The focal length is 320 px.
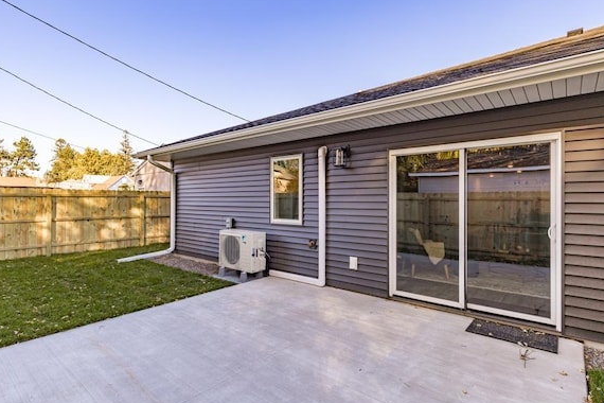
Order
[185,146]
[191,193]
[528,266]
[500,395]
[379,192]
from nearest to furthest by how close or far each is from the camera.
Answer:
[500,395] → [528,266] → [379,192] → [185,146] → [191,193]

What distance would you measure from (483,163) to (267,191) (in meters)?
3.31

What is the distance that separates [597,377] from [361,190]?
2827 mm

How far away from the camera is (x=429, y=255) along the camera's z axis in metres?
3.90

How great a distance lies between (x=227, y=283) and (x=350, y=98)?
3.61 metres

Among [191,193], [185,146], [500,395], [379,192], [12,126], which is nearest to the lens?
[500,395]

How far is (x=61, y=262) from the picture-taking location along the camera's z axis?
6157 millimetres

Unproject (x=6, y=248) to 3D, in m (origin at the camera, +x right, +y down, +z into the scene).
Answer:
(-6.19, 0.99, 6.43)

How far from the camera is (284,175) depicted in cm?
532

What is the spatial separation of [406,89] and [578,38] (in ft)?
8.93

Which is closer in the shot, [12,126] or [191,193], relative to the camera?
[191,193]

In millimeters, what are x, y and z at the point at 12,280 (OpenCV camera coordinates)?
(-4453, 1213, 4717)

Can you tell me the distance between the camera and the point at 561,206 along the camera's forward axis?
10.1 ft

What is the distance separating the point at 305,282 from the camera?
496cm

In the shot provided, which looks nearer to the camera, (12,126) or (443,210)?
(443,210)

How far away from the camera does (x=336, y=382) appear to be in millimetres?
2213

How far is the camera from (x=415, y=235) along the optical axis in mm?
4014

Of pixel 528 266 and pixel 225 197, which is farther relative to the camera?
pixel 225 197

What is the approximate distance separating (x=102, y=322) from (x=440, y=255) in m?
3.82

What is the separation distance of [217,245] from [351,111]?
13.3 feet

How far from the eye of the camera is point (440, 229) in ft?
12.5

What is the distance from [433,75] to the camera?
5.84 m

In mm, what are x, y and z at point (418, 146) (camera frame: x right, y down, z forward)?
(1419, -669, 3924)
